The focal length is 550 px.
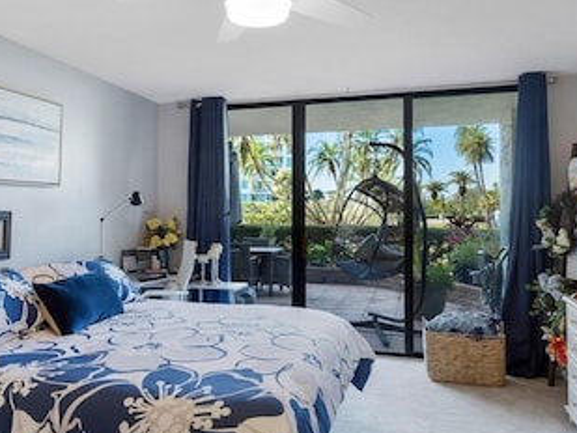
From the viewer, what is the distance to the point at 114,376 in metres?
2.03

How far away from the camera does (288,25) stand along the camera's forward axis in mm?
3265

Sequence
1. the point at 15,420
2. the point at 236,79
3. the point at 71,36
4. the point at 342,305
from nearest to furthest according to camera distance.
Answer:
1. the point at 15,420
2. the point at 71,36
3. the point at 236,79
4. the point at 342,305

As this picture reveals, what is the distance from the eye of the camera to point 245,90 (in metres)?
4.93

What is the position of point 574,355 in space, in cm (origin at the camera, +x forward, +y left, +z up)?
(349, -164, -81)

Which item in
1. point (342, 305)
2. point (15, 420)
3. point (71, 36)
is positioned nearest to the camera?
point (15, 420)

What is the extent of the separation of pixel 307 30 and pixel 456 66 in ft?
4.72

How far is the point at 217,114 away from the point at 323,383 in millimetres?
3293

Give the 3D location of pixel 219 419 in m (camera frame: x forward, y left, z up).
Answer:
(1.79, 0.23, -0.65)

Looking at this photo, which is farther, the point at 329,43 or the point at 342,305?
the point at 342,305

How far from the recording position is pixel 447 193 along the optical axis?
5.05 meters

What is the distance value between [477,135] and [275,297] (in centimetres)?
233

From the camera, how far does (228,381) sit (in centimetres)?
203

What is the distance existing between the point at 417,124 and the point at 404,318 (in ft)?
5.70

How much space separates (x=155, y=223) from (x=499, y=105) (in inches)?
126

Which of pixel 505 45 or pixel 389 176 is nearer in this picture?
pixel 505 45

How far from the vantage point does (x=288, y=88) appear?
4.86m

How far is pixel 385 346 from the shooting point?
5231 millimetres

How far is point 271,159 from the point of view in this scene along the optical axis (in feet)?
17.6

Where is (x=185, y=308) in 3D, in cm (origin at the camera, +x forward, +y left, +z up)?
(341, 65, -58)

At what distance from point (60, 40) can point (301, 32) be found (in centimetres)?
153

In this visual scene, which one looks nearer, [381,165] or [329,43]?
[329,43]

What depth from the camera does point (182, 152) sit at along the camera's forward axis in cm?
540
